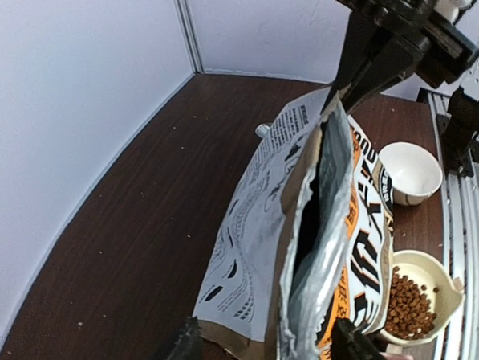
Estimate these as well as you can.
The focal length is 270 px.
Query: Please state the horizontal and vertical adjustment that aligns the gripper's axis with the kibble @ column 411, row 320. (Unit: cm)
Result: 18.5 cm to the right, 17.7 cm down
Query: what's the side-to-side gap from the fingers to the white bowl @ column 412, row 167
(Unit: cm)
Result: 26.4 cm to the right
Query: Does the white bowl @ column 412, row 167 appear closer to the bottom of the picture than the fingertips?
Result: no
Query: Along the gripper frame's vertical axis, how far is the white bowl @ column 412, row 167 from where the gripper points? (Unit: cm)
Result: 5.2 cm down
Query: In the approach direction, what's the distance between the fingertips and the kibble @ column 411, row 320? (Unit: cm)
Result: 12.9 cm
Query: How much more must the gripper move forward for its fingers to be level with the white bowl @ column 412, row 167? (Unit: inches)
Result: 14.0 in
